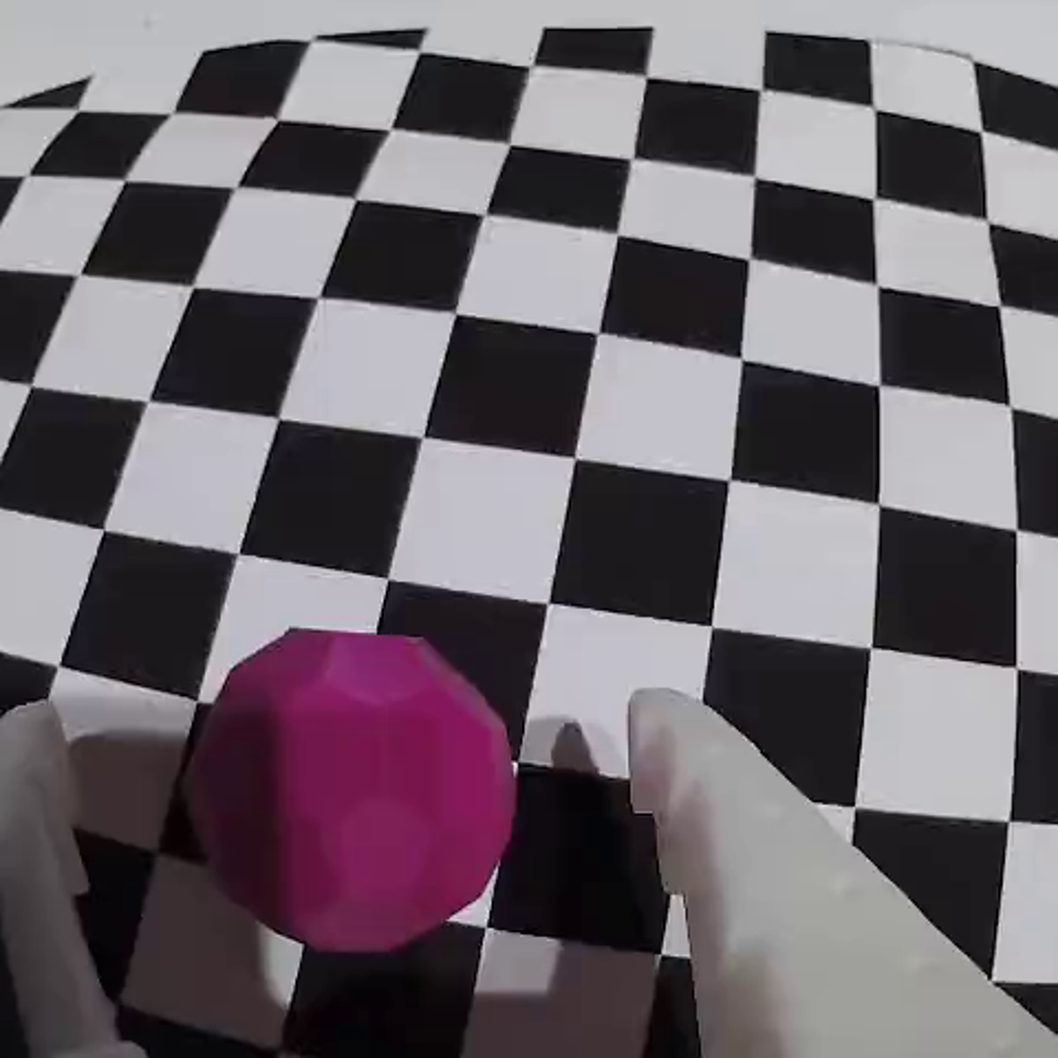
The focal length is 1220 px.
Q1. open gripper how much for the pink ball at column 349, row 776?
A1. 0.031 metres

